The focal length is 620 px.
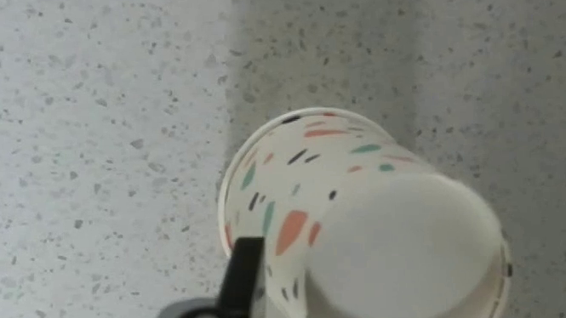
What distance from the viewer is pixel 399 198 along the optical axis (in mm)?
167

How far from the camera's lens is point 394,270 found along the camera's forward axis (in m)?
0.169

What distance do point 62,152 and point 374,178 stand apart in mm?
143

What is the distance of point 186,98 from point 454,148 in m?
0.120

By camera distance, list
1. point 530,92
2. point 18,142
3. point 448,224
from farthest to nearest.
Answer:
1. point 530,92
2. point 18,142
3. point 448,224

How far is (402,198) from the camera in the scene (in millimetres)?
167

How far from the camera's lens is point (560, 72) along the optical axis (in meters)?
0.286

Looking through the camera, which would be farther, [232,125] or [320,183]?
[232,125]

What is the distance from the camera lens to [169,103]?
260 millimetres

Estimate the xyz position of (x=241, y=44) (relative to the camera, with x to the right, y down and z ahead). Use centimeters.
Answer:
(-1.7, -4.7, 26.2)

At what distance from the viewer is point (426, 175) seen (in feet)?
0.548

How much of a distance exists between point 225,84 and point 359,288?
12.3cm

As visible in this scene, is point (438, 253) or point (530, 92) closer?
point (438, 253)

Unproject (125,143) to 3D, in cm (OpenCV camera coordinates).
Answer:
(-6.4, -0.6, 25.8)

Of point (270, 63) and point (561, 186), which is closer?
point (270, 63)

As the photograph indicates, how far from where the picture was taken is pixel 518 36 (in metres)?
0.281

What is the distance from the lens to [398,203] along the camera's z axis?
6.57 inches

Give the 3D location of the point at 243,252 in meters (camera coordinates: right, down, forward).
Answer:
(-0.009, 0.022, 0.145)

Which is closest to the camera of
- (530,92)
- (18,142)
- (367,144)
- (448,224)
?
(448,224)

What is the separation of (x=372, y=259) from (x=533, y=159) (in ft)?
0.504

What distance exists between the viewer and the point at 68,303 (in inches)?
10.26

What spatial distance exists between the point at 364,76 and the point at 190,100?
0.075 metres
